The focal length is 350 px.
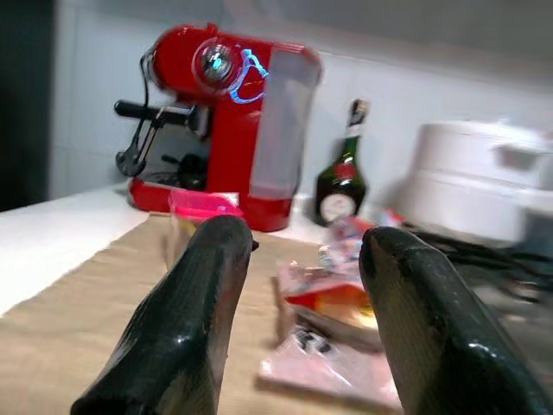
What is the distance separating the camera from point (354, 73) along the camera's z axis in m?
0.713

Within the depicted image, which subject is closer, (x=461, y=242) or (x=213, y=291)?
(x=213, y=291)

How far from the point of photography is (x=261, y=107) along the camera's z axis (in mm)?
506

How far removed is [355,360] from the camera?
196 mm

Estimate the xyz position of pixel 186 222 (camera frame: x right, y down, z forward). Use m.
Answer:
(-0.077, 0.015, 0.306)

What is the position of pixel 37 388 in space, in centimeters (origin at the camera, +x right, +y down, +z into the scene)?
(-12.1, 9.4, 18.0)

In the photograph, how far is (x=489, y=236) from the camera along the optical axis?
1.629 ft

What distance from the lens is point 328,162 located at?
2.353 ft

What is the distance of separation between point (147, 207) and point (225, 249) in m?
0.476

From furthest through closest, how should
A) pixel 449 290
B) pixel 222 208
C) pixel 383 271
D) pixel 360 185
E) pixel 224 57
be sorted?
1. pixel 360 185
2. pixel 224 57
3. pixel 222 208
4. pixel 383 271
5. pixel 449 290

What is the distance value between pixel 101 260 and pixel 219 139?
0.255 metres

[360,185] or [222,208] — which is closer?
[222,208]

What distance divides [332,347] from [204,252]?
15.0cm

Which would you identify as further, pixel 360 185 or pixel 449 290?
pixel 360 185

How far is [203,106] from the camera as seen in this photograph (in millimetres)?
535

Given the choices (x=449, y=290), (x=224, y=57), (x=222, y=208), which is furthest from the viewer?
(x=224, y=57)

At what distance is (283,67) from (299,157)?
14.1 centimetres

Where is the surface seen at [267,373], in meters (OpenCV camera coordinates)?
(-0.004, 0.090, 0.187)

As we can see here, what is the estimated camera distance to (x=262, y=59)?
1.618 feet

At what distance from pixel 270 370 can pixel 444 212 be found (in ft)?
1.370

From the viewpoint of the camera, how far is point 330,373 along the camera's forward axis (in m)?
0.193

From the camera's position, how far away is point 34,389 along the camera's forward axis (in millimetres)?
179

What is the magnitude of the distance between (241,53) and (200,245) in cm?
46.9
